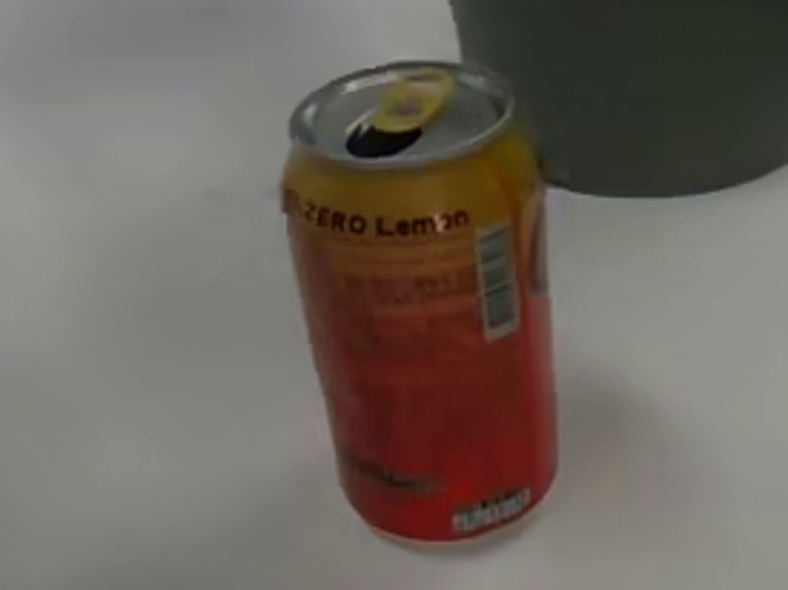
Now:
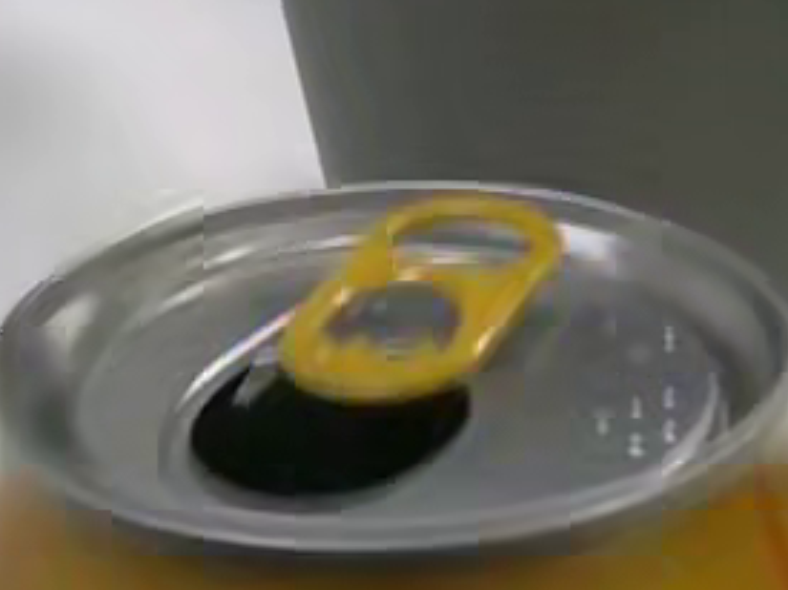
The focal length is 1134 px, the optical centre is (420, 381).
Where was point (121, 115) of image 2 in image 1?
[335, 26]
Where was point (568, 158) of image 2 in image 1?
[591, 53]
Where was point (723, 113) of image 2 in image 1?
[678, 29]
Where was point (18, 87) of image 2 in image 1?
[264, 4]
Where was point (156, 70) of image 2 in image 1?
out of view
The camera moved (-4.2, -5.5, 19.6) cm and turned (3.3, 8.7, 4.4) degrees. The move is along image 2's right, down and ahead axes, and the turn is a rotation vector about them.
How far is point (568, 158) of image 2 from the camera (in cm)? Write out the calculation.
Same point in image 1: (591, 53)
Lens distortion: small
Corrected for the turn = (591, 53) rotated by (-3.3, -8.7, -4.4) degrees = (394, 120)
Shift in x = 394 - 568 = -174 px
Pixels from centre = 394 - 420 = -26 px
Depth = (focal length * move right - pixels from centre * move ahead) / shift = (1134 * (-4.2) - (-26) * 19.6) / (-174) = (-4762.8 - (-509.6)) / (-174) = -4253.2 / (-174) = 24.4 cm
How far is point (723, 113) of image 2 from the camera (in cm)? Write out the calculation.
Same point in image 1: (678, 29)
Lens distortion: small
Corrected for the turn = (678, 29) rotated by (-3.3, -8.7, -4.4) degrees = (475, 94)
Shift in x = 475 - 723 = -248 px
Pixels from centre = 475 - 420 = 55 px
Depth = (focal length * move right - pixels from centre * move ahead) / shift = (1134 * (-4.2) - 55 * 19.6) / (-248) = (-4762.8 - 1078) / (-248) = -5840.8 / (-248) = 23.6 cm
